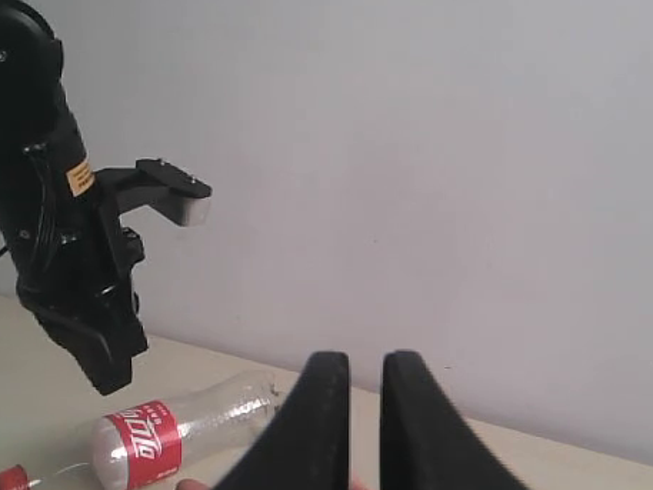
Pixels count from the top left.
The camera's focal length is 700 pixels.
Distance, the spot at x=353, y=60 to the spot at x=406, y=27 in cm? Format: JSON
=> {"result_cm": 6.1}
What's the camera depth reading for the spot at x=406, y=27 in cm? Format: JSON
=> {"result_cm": 65.0}
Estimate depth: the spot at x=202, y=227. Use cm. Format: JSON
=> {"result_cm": 79.0}
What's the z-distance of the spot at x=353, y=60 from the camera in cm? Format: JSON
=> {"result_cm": 67.7}
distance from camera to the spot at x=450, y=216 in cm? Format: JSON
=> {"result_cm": 68.9}
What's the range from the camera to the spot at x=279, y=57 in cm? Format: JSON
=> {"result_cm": 70.2}
